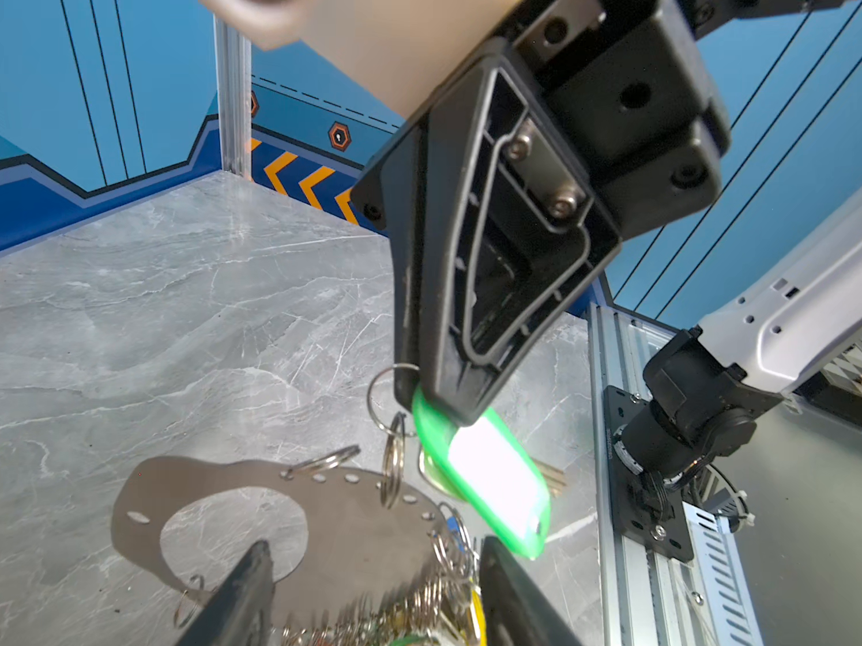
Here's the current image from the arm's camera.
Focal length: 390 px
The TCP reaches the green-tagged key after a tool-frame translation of 2.7 centimetres right, 2.0 centimetres up and 0.5 centimetres forward.
